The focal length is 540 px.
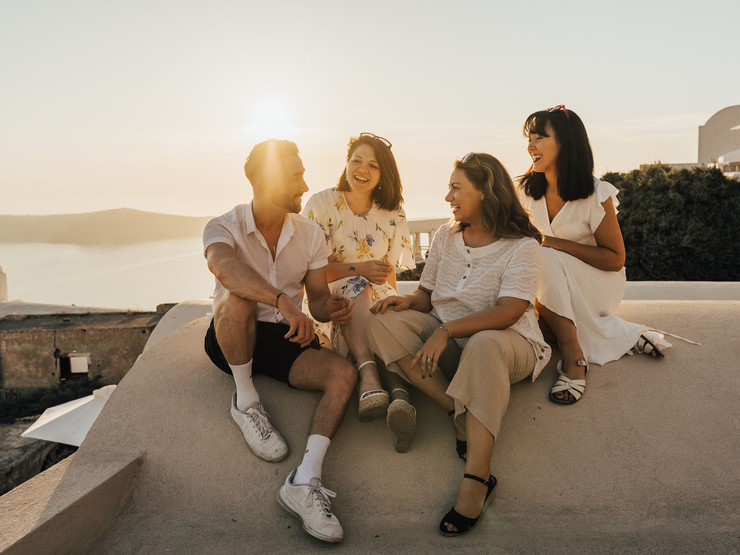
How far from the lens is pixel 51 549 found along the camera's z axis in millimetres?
2246

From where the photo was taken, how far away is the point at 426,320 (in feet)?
9.87

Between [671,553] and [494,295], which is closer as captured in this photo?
[671,553]

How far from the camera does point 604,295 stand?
3.43 m

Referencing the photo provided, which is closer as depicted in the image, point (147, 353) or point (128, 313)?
point (147, 353)

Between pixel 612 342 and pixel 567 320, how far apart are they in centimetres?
44

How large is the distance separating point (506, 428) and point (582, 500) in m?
0.50

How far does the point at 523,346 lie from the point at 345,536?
1.25 m

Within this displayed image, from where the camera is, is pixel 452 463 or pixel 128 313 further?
pixel 128 313

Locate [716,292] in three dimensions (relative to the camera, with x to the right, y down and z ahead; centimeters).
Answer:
(406, 18, 641)

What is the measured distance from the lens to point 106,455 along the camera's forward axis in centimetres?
294

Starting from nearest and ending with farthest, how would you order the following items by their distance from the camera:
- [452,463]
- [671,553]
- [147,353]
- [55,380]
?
1. [671,553]
2. [452,463]
3. [147,353]
4. [55,380]

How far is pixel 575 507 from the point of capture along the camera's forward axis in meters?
2.56

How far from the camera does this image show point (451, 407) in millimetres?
2851

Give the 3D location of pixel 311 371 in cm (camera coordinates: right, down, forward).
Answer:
(-33, 53, 302)

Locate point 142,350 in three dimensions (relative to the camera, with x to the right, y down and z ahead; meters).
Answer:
(-8.84, 2.83, 20.97)

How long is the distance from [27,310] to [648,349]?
120 feet

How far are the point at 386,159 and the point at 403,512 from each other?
7.37ft

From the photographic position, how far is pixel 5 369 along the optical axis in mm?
21452

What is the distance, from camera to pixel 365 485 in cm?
271

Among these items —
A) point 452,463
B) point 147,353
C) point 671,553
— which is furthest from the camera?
point 147,353

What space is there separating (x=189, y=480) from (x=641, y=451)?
2.32 metres

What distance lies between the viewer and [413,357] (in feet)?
9.30
